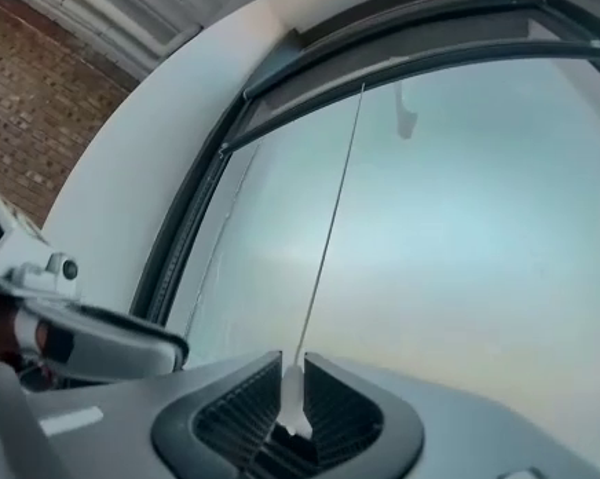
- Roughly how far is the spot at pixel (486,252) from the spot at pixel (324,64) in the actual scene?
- roughly 54.0 centimeters
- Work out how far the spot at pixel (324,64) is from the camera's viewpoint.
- roughly 43.6 centimeters
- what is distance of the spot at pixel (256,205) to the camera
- roughly 43.6 centimeters
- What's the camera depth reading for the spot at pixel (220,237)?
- roughly 47.5 centimeters
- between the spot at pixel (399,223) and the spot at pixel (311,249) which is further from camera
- the spot at pixel (311,249)
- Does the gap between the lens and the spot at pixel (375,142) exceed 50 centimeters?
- no
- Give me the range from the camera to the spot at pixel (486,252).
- roughly 16.9 centimeters
